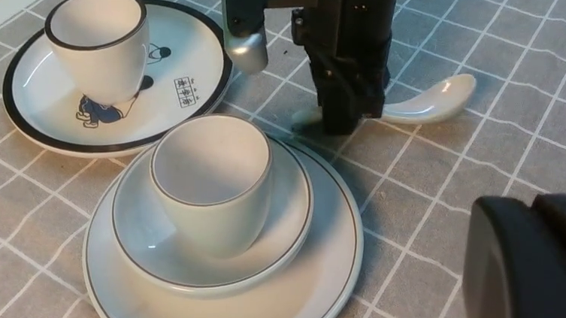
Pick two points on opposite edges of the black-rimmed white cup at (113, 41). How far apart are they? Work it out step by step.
Physical size ≈ 7.2 cm
Edges: (62, 66), (148, 25)
Apparent size = √((148 − 62)² + (66 − 25)²) = 95 px
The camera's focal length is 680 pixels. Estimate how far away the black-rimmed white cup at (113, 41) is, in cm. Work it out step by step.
Depth = focal length × physical size ÷ apparent size = 680 × 7.2 ÷ 95 = 51.5 cm
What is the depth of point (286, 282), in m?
0.433
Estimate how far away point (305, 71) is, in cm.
59.0
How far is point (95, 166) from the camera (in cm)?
52.0
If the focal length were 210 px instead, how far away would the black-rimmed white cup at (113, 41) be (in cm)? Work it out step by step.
Depth = focal length × physical size ÷ apparent size = 210 × 7.2 ÷ 95 = 15.9 cm
